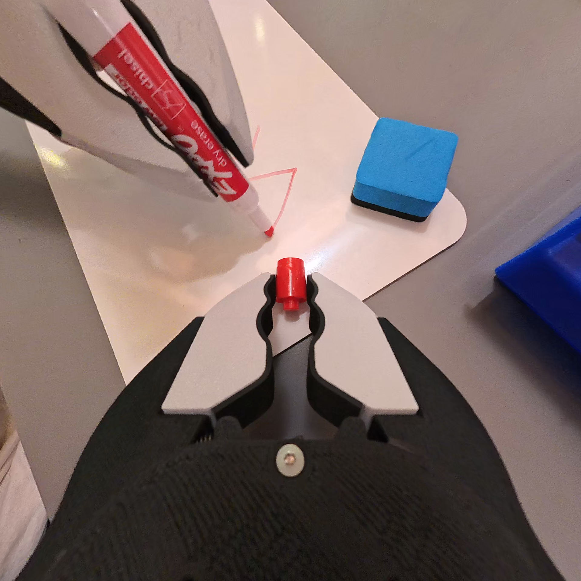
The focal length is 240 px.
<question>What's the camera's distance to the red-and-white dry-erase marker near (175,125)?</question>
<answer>Roughly 0.094 metres.</answer>
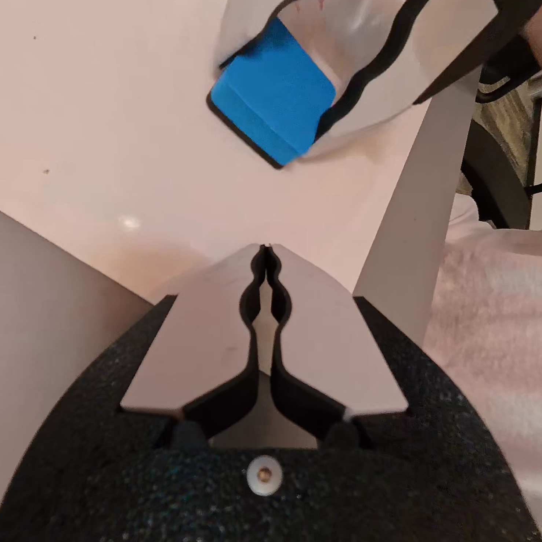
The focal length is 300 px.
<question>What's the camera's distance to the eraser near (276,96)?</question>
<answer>Roughly 0.135 metres.</answer>
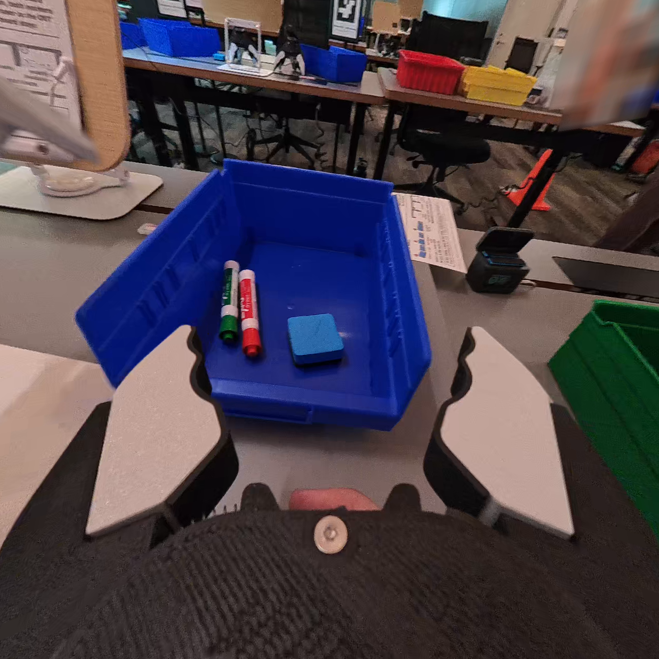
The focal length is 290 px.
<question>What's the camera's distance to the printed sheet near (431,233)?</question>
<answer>Roughly 0.506 metres.</answer>
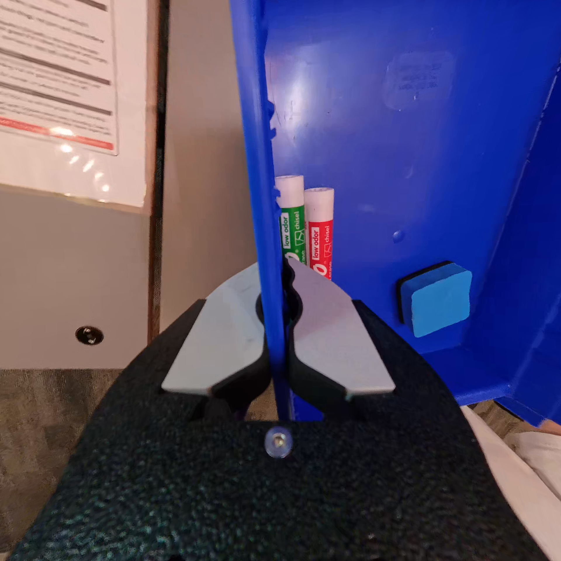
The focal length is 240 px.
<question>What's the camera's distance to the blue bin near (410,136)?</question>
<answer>Roughly 0.151 metres.</answer>
